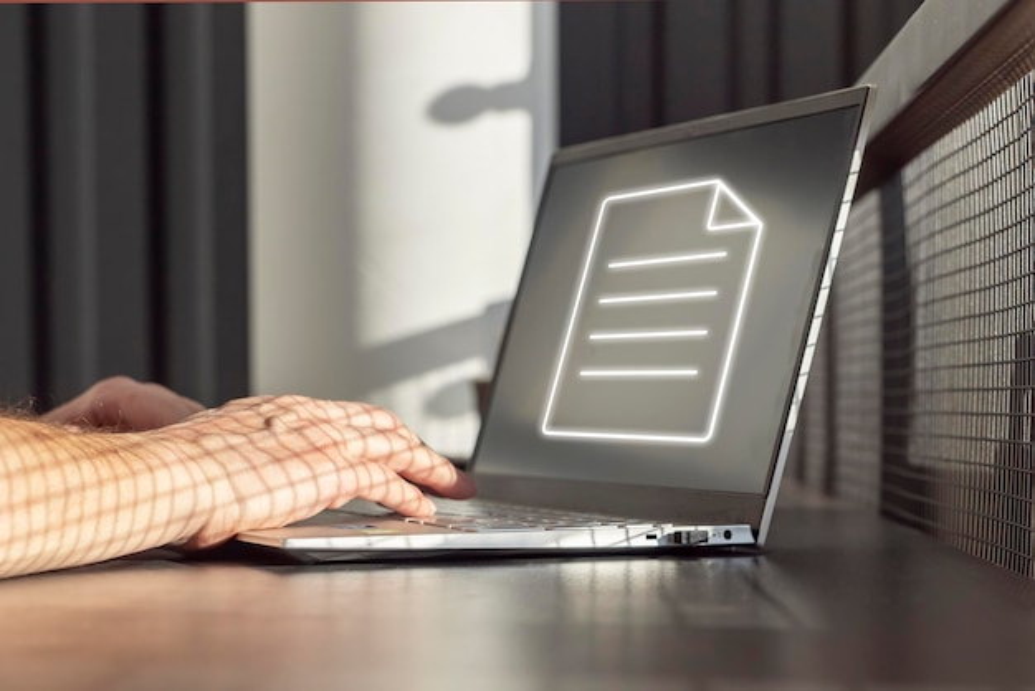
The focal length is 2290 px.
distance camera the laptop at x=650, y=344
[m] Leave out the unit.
1.07
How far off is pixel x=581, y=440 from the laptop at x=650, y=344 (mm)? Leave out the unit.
65
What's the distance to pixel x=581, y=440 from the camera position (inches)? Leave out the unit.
43
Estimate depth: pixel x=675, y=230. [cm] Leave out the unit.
108
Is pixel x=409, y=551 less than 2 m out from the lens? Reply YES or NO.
YES.
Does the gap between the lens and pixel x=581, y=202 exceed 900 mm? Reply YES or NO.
YES.
